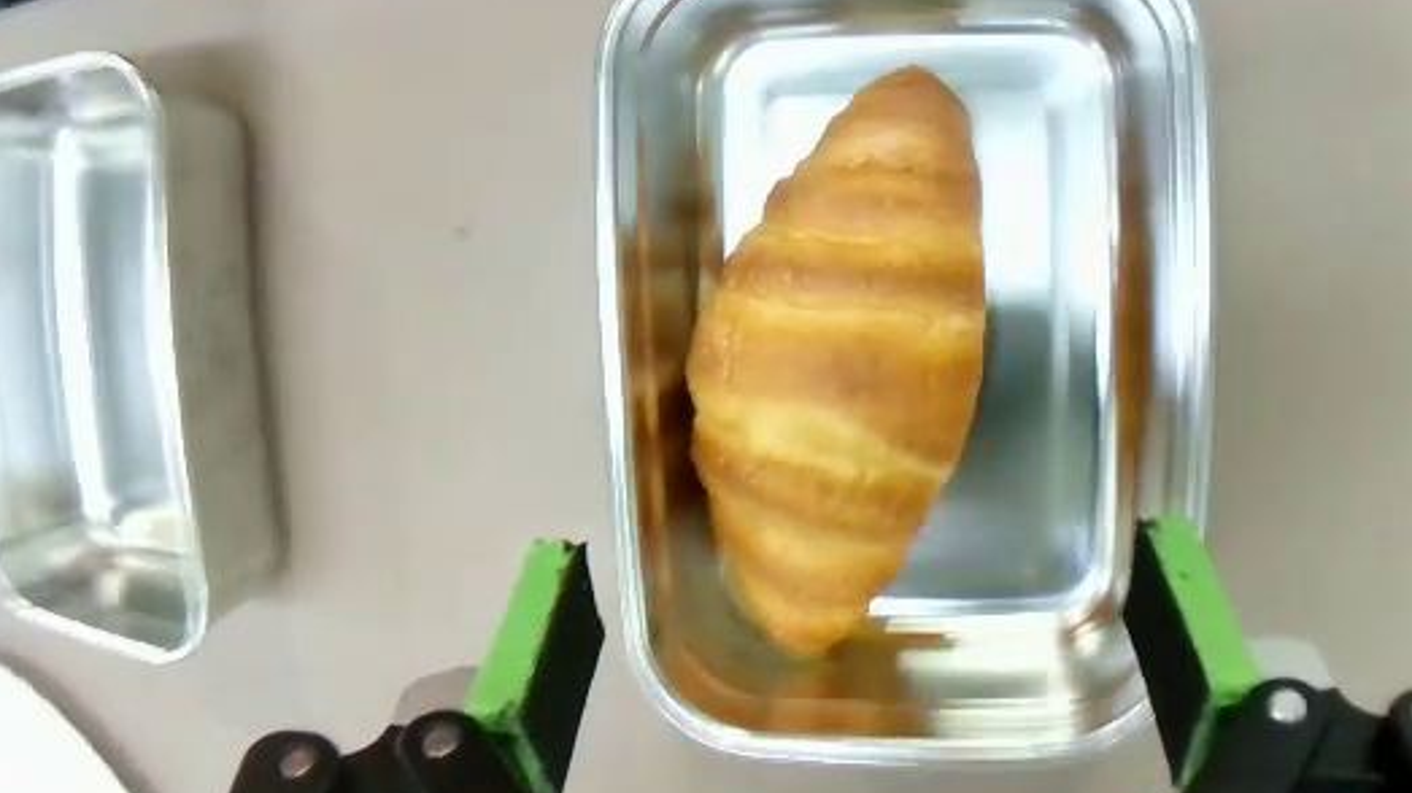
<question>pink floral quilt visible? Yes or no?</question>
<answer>no</answer>
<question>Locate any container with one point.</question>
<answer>(643, 322)</answer>
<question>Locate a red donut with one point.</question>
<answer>no red donut in view</answer>
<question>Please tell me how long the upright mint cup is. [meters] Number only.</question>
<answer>upright mint cup not visible</answer>
